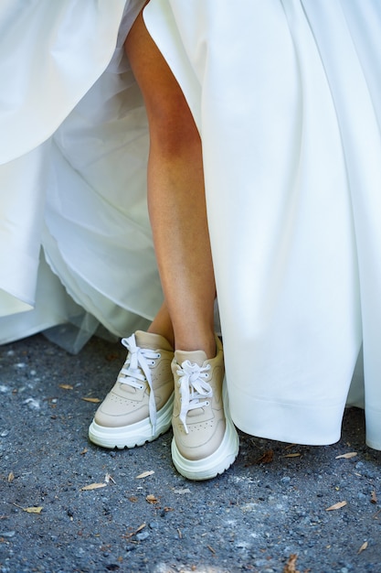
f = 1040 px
Please determine how far apart point (20, 167) and the beige sneaker at (201, 416) are. (in feet) Answer in JSON. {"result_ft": 1.6}
Please determine how far apart point (180, 24) and the chunky white sole at (213, 459) are. (in feet) Answer in JSON. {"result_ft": 2.0}
Please determine how far apart point (103, 87) and point (84, 320) are. (in feet) Answer in JSON. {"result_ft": 1.5}
what depth is the beige sneaker at (201, 416) at
(in feet) Answer in JSON. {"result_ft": 5.1}
Work out which of point (20, 167) and point (180, 24) is closer to the camera. Answer in JSON. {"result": "point (180, 24)"}
Find the distance between the chunky white sole at (213, 459) and the camera. (in feet) Answer in JSON. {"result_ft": 5.0}
In this picture, how far from the camera is point (103, 87)? (in feet) Answer in JSON. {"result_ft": 5.6}
Can you tell how far point (84, 320) is from the camera? (in feet) Answer in JSON. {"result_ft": 6.4}
